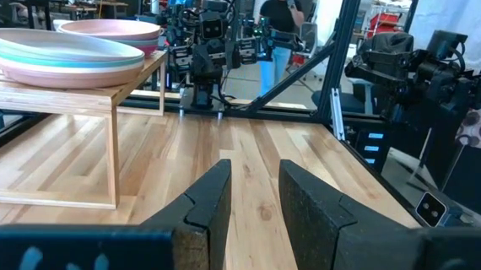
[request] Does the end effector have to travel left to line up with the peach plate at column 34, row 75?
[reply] yep
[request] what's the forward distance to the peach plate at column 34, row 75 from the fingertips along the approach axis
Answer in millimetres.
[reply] 215
